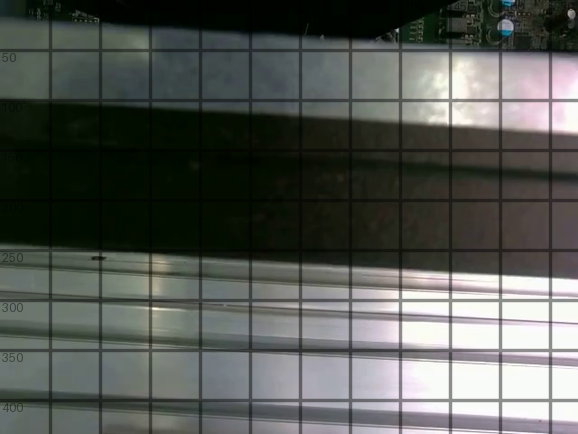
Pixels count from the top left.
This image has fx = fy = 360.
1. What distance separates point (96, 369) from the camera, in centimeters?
Approximately 20.6 cm.
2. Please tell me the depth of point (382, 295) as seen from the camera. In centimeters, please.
Approximately 21.2 cm.
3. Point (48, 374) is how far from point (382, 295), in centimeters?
Approximately 20.0 cm.
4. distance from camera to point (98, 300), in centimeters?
Approximately 20.9 cm.
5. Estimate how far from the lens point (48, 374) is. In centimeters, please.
Approximately 20.6 cm.
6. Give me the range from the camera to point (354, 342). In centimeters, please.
Approximately 20.9 cm.
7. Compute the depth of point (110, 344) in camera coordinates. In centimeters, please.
Approximately 20.7 cm.
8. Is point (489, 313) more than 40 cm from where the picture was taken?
No.
